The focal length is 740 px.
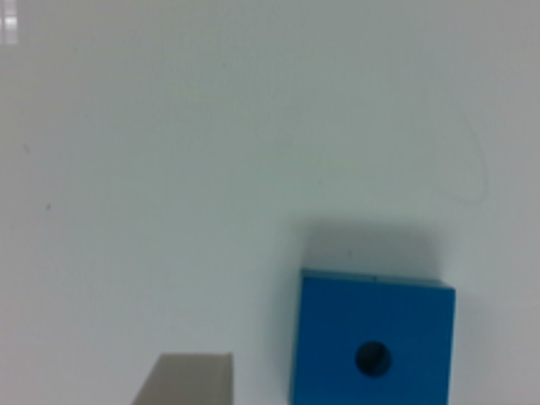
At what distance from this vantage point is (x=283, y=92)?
1.189 ft

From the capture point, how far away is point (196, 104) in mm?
363

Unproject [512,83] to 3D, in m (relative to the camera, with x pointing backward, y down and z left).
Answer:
(-0.361, -0.058, -0.118)

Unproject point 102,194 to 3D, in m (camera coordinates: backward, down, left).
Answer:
(-0.366, -0.004, 0.083)

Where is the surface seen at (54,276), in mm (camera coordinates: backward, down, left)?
(-368, 36, 107)

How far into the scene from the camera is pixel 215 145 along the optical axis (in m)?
0.364

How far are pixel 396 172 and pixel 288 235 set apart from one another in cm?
6.2

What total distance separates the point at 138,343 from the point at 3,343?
66 mm

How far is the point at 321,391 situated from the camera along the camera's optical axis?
346mm

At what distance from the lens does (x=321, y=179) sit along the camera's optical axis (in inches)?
14.35

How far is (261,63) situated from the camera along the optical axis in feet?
1.186

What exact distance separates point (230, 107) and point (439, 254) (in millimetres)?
126

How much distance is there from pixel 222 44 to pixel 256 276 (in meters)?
0.115

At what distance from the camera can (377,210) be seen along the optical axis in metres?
0.365

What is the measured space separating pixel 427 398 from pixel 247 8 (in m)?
0.204

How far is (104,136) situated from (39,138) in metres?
0.032

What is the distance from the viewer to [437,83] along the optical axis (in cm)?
36.1

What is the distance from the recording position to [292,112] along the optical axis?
0.363 meters
